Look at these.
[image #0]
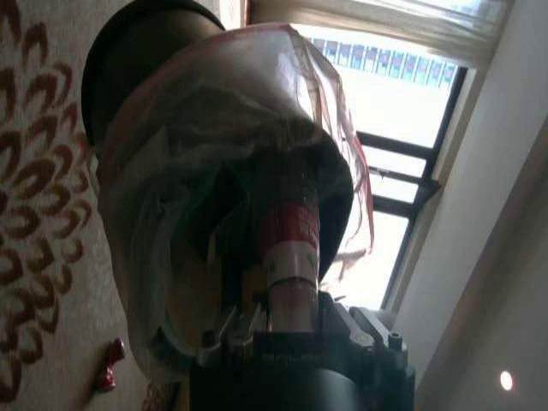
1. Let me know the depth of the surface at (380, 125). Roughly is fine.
3.2m.
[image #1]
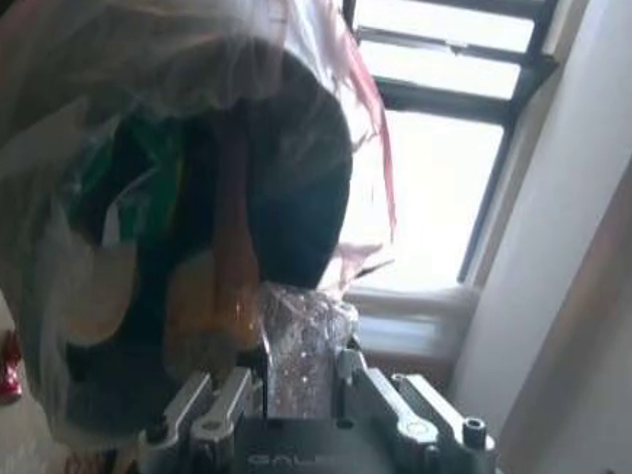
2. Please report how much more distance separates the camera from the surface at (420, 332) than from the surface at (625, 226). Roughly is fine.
1.8m.
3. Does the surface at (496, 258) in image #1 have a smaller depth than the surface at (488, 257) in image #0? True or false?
False.
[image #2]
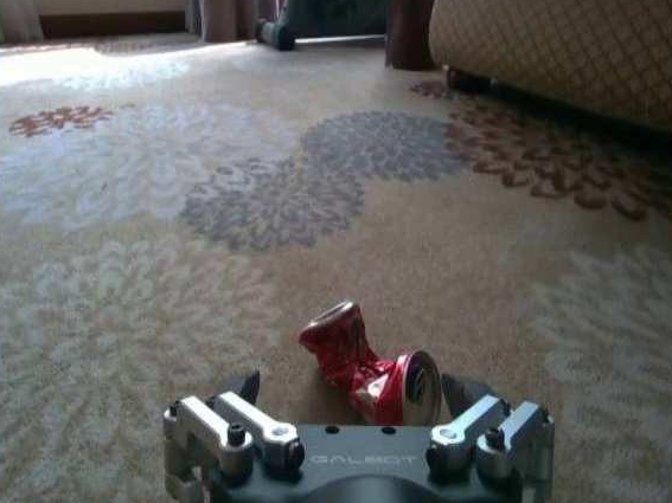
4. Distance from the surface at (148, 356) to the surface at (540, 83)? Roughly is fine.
0.9m.
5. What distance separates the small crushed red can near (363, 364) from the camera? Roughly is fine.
0.3m.
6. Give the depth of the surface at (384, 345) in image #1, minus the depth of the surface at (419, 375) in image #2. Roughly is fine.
4.2m.
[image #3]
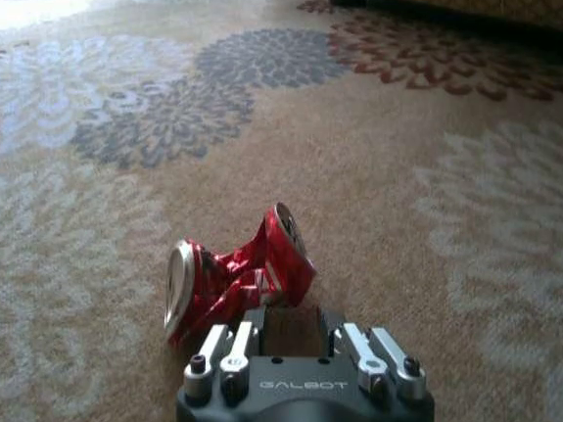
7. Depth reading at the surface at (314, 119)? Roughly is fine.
0.5m.
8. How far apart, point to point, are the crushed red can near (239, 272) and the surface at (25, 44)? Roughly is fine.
1.0m.
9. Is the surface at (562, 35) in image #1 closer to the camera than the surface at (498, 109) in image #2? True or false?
False.
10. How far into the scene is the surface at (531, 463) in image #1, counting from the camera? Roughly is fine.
3.4m.
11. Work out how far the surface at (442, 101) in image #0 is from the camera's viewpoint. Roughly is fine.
3.0m.
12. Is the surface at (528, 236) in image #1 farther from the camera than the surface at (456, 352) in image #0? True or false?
True.
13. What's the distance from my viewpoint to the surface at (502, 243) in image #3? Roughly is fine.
0.3m.
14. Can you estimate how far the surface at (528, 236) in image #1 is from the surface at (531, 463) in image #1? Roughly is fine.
1.2m.
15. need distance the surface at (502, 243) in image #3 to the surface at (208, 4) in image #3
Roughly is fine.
1.1m.
